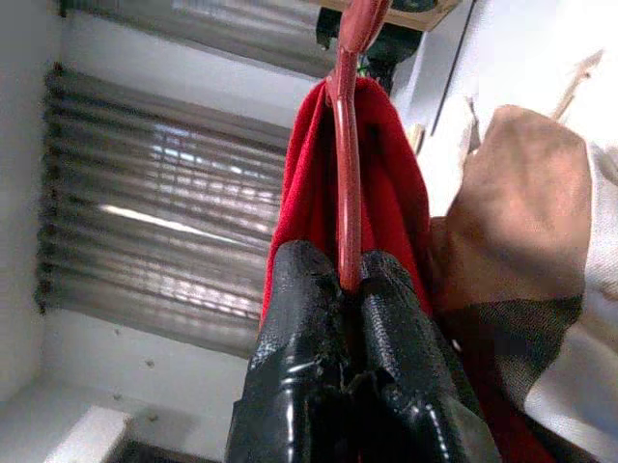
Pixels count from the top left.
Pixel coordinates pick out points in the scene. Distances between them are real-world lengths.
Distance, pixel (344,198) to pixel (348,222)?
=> approx. 0.6 centimeters
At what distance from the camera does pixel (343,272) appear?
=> approx. 7.8 centimeters
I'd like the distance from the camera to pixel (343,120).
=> approx. 8.9 centimeters
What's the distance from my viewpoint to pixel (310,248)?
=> approx. 8.7 centimeters
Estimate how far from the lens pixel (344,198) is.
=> approx. 8.2 centimeters
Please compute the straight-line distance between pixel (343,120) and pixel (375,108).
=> approx. 4.7 centimeters
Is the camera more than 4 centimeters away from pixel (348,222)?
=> yes
